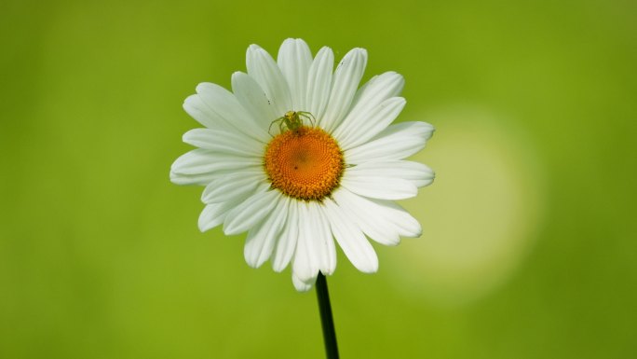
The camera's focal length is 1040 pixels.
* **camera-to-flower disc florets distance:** 201 mm
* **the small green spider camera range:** 199 mm
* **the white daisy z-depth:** 201 mm
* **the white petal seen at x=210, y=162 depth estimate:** 191 mm
